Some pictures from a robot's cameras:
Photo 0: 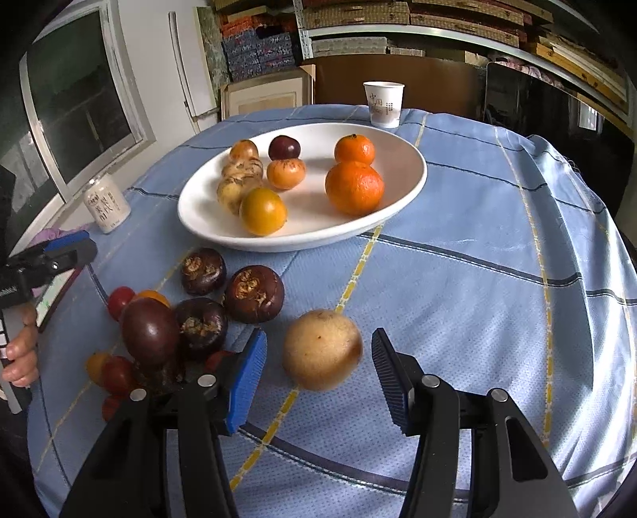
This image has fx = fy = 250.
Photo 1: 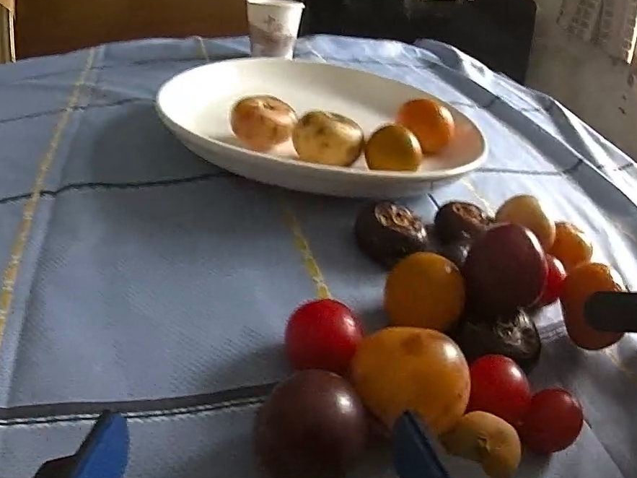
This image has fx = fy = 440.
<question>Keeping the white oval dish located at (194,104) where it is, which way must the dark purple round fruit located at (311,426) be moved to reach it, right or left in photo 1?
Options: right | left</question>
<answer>left</answer>
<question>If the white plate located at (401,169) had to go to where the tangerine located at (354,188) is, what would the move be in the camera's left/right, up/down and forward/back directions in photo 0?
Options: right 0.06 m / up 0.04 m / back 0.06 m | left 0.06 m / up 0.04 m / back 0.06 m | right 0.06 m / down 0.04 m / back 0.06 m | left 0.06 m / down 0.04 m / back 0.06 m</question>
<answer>left 0.06 m / down 0.04 m / back 0.06 m</answer>
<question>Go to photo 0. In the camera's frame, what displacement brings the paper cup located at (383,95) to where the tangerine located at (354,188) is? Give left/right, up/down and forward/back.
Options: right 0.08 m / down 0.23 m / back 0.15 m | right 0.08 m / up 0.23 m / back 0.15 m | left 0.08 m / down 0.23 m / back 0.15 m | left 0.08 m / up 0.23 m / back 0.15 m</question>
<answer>left 0.08 m / down 0.23 m / back 0.15 m</answer>
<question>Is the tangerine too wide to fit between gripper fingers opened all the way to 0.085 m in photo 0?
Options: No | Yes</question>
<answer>No</answer>
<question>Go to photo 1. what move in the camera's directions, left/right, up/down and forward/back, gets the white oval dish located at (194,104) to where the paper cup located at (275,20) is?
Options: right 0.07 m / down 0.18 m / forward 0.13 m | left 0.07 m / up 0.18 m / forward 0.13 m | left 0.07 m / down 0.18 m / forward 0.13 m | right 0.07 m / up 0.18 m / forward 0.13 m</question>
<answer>right 0.07 m / up 0.18 m / forward 0.13 m</answer>
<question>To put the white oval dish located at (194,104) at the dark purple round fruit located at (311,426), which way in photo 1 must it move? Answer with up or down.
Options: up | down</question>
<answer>down</answer>
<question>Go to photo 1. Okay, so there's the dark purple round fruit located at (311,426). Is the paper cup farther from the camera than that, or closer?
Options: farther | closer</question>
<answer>farther</answer>
